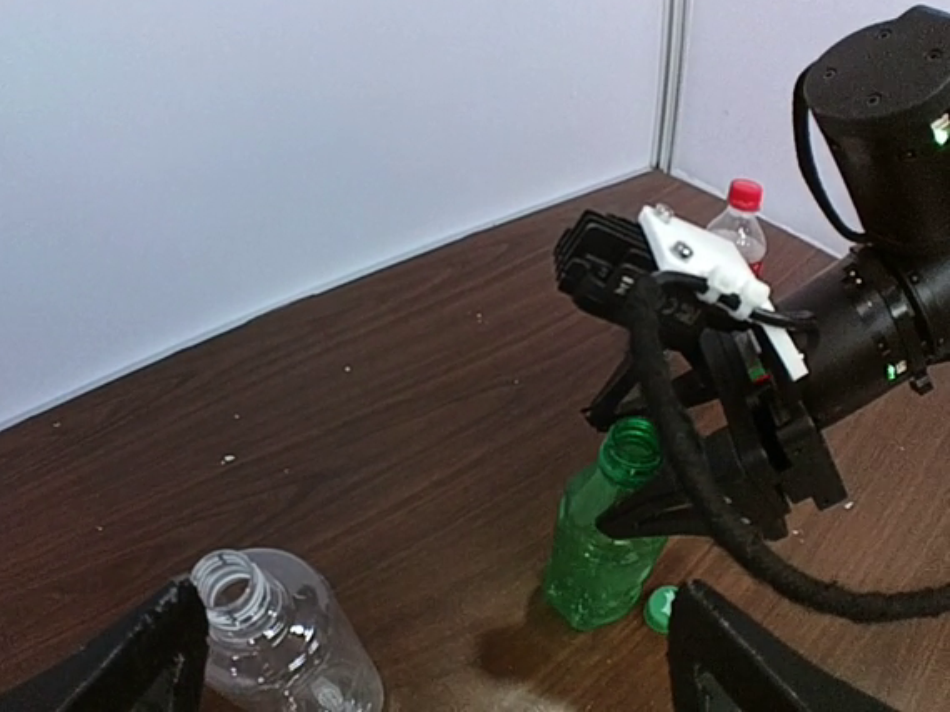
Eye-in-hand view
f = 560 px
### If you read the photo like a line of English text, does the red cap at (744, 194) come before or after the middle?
after

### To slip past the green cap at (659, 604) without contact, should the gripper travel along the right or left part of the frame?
left

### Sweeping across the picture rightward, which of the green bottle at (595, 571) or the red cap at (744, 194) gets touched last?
the red cap

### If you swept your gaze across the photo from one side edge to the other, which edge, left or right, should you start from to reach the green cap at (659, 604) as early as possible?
right

